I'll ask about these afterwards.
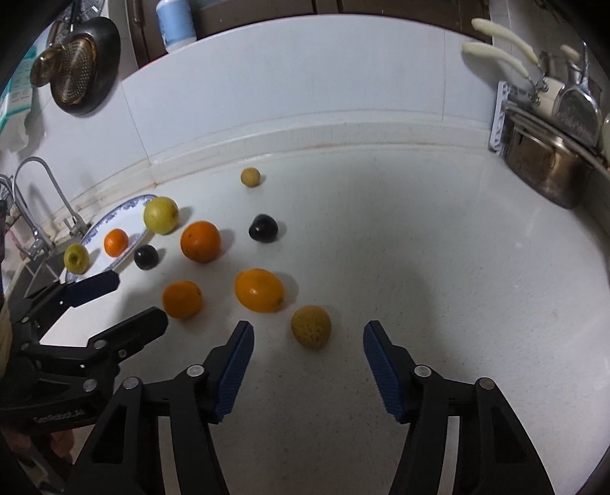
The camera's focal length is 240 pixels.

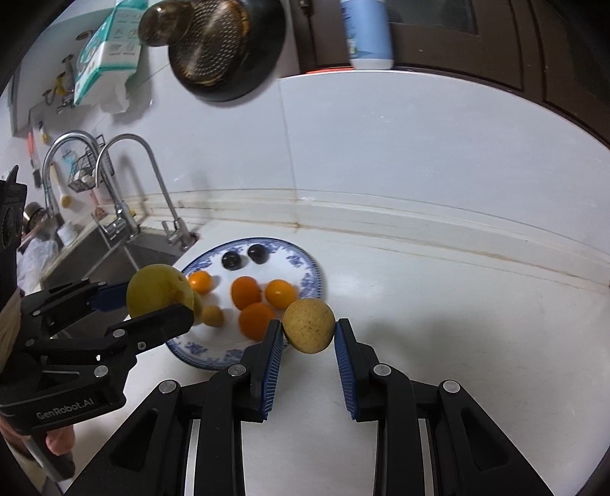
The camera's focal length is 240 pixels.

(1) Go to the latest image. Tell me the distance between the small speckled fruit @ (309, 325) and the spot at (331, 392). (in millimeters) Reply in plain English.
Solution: ~119 millimeters
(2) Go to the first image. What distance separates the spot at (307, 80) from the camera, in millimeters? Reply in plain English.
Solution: Approximately 294 millimeters.
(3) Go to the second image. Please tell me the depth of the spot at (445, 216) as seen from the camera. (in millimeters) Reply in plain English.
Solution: It's 296 millimeters away.
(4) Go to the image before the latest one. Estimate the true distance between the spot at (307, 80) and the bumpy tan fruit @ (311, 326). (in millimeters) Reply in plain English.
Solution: I get 364 millimeters.
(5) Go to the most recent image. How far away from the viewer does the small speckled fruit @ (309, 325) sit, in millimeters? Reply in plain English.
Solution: The depth is 111 millimeters.
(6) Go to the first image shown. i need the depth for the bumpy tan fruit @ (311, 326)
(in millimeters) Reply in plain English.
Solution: Roughly 139 millimeters from the viewpoint.
